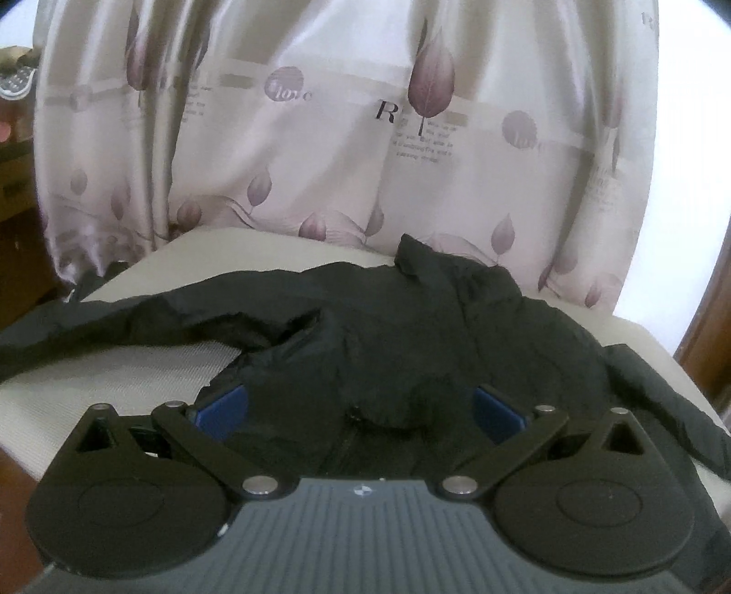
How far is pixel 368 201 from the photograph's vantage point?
0.646 metres

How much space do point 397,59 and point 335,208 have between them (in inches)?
12.86

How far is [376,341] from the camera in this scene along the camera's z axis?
37.1 centimetres

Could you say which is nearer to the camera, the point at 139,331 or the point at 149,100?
the point at 139,331

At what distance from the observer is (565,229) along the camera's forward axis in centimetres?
63.2

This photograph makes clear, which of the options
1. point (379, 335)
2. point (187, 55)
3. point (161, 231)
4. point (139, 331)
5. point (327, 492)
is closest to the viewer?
point (327, 492)

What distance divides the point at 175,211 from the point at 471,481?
2.393 ft

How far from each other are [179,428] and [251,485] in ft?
0.106

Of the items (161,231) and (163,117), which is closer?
(163,117)

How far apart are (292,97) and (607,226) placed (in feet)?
2.360

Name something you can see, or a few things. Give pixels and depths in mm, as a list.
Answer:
- black jacket (411, 329): 407 mm
- pale curtain (320, 137): 597 mm

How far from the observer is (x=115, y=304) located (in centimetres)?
25.0

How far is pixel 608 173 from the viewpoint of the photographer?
51.5 cm

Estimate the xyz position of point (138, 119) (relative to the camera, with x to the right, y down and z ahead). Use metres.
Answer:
(-0.443, -0.359, 0.493)

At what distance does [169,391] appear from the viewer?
0.277 m

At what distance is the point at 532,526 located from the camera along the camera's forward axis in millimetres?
44

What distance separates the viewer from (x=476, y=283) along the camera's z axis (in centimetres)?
54.9

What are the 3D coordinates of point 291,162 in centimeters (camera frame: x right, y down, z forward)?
(-14.0, -27.4, 62.5)
